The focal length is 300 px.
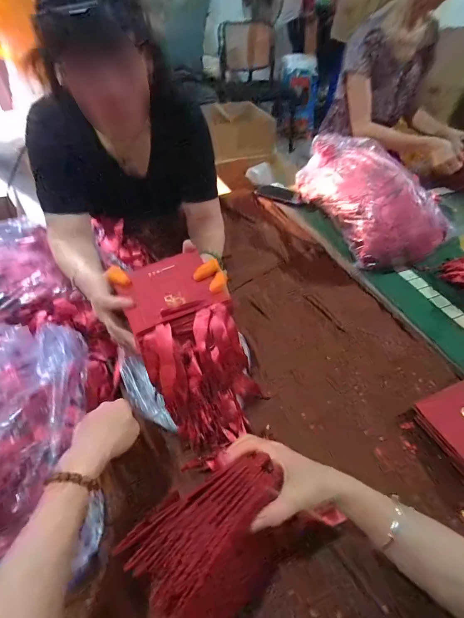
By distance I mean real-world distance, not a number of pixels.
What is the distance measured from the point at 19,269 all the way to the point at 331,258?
2.320 ft

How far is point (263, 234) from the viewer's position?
0.802 m

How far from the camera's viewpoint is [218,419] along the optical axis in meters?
0.434

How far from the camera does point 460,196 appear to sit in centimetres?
104.0

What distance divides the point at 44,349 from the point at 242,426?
11.89 inches

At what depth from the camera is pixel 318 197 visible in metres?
0.816

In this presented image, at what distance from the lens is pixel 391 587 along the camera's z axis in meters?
0.336

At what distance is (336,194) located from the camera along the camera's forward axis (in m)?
0.776

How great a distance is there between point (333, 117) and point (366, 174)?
69.8 cm

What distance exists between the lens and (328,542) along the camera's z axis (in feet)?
1.212

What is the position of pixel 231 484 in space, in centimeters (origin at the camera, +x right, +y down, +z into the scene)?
(-0.1, 18.3, 30.8)

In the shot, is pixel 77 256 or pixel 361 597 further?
pixel 77 256

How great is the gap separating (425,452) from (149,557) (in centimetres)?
41.4

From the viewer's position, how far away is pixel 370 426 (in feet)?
1.556

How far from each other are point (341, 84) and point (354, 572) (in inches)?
56.20

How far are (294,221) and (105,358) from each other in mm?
601

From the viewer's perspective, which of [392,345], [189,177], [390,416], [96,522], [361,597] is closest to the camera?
[361,597]

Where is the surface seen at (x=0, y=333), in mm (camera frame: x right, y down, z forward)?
(-360, 38, 460)

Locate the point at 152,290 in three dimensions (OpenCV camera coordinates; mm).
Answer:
(-121, -27, 449)

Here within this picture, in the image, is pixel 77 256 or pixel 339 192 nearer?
pixel 77 256

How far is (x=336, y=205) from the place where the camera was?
77.4 cm

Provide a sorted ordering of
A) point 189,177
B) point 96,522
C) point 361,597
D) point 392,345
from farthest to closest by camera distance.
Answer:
point 189,177, point 392,345, point 96,522, point 361,597

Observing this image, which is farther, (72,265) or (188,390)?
(72,265)
